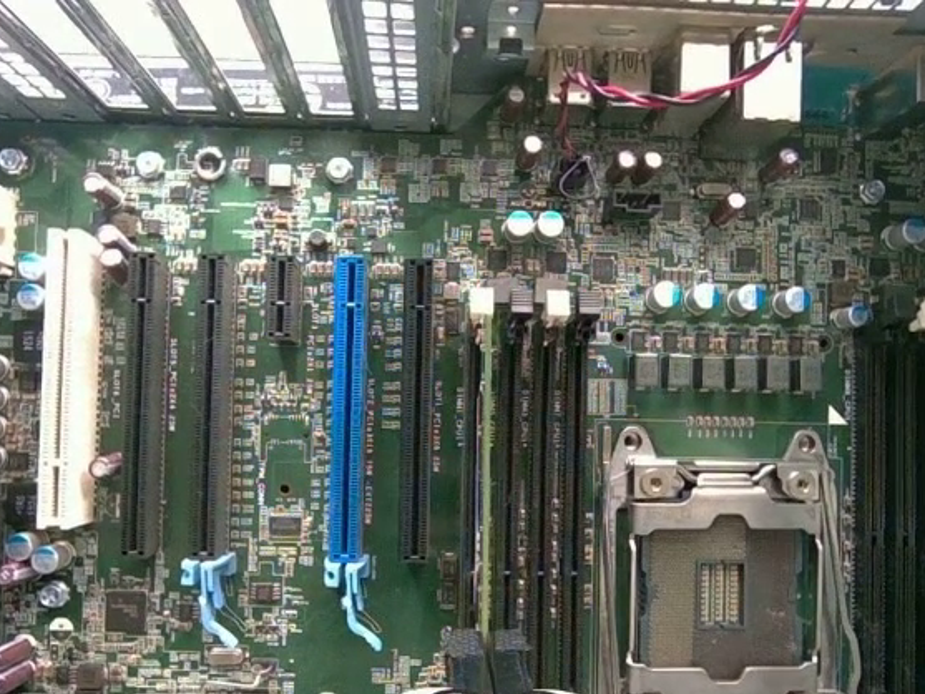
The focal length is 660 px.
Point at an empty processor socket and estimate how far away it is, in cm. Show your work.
Location: (719, 581)
Endpoints: (626, 589), (843, 586)
Apparent size = sqrt((843 - 626)^2 + (589 - 586)^2) = 217 px
Real size: about 7.1 cm
Depth = focal length * real size / apparent size = 660 * 7.1 / 217 = 21.6 cm
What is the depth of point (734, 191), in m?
0.21
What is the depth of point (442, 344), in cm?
20.5
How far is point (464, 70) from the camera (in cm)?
19.6
